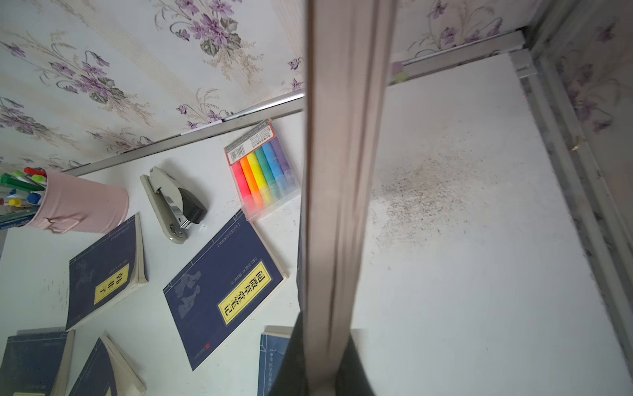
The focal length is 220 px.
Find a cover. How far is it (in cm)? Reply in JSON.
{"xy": [221, 286], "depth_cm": 32.7}
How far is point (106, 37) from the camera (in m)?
0.29
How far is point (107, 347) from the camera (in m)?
0.36
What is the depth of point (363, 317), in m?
0.27
